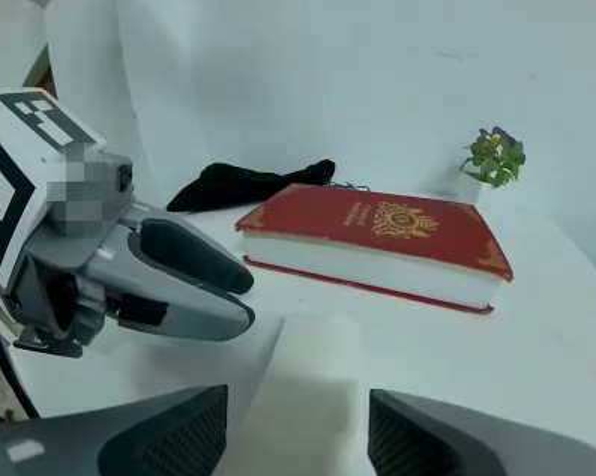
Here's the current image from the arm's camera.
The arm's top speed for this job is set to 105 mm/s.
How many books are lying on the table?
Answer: Just one
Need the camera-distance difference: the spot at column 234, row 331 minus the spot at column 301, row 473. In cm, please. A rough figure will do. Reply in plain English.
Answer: 5 cm farther.
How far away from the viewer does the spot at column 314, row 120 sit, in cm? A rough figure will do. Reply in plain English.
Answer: About 47 cm from the camera.
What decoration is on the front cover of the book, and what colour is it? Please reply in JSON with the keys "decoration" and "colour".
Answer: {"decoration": "ornate crest-like emblem", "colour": "gold"}
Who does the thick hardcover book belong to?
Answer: I can't tell from the photo who owns the book.
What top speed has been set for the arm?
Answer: The arm's top speed is set to 105 mm/s.
